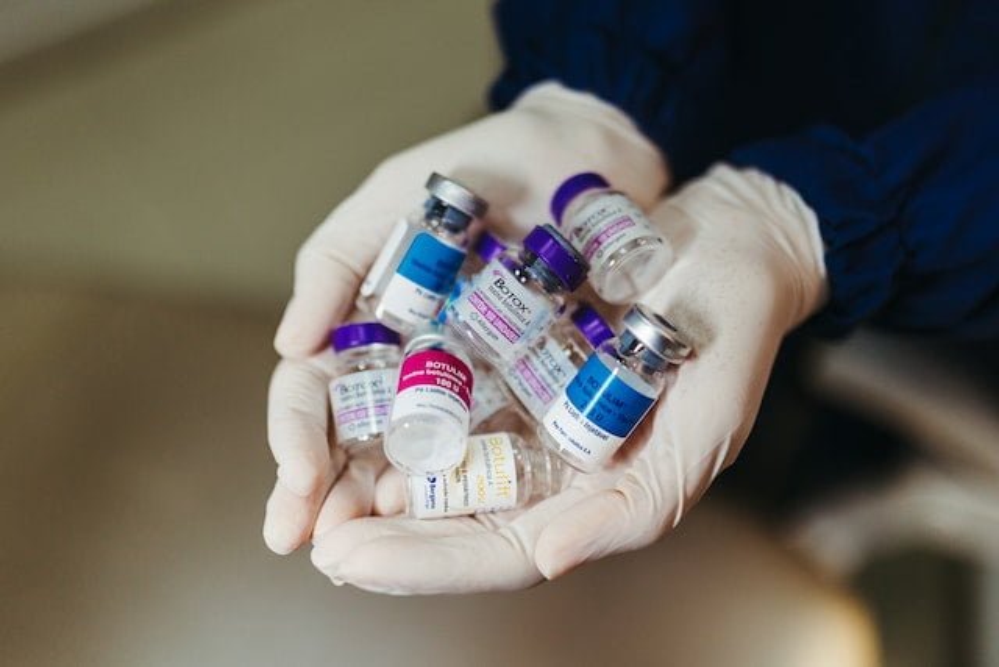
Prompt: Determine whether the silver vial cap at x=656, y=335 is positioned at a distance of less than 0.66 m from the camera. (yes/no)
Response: yes

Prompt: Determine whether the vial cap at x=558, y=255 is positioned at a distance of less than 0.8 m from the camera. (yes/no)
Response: yes

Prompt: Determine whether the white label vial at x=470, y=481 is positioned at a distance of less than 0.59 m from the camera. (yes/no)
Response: yes

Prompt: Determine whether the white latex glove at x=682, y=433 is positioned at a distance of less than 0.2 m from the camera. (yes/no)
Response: no

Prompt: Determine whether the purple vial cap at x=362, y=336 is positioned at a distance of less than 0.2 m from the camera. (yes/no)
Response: no

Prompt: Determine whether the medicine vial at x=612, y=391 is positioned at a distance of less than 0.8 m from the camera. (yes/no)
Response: yes

